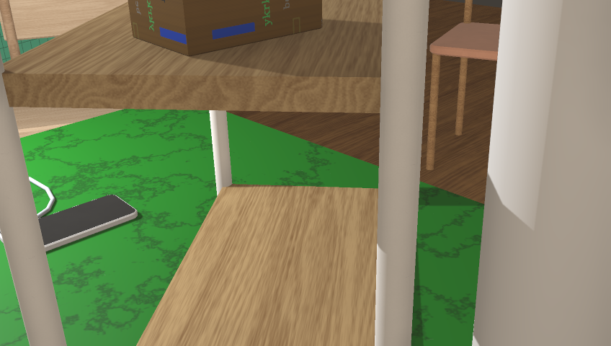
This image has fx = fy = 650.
(1) 20 inches — is the phone at (83,220) closer than that to the camera? True or false?
Solution: false
(2) Depth reading at the point at (100,304)? [inches]
Solution: 25.1
(3) Which one's further back, the point at (140,104) or the point at (197,334)?
Solution: point at (197,334)
(4) Which one's further back, the point at (387,212) or the point at (73,233)?
Solution: point at (73,233)
(5) depth of the point at (101,175)
[inches]
Solution: 36.0
(6) How far is the phone at (83,220) from the point at (101,175)? [inches]
Solution: 5.9
